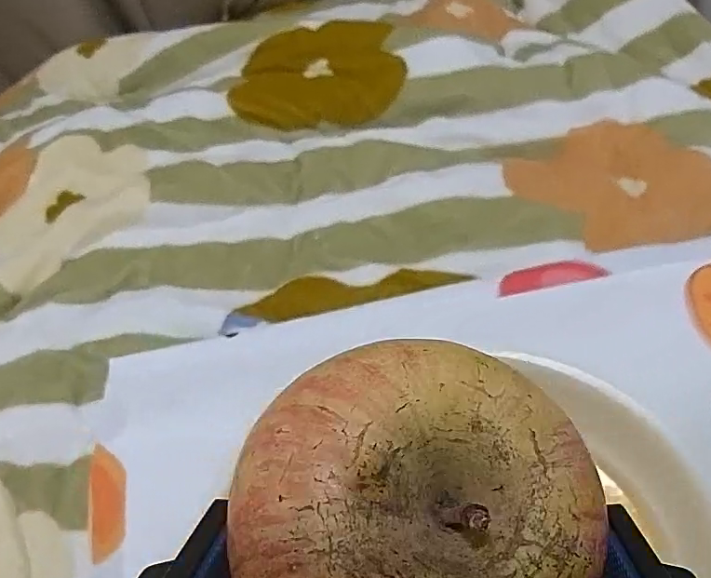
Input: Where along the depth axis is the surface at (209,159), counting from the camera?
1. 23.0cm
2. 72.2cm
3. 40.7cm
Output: 2
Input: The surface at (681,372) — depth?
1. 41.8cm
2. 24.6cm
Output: 2
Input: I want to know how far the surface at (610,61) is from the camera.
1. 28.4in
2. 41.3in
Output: 1
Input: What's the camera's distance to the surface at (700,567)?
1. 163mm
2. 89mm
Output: 1
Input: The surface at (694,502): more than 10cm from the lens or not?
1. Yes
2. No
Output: 1
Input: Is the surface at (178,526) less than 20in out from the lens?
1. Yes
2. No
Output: 1
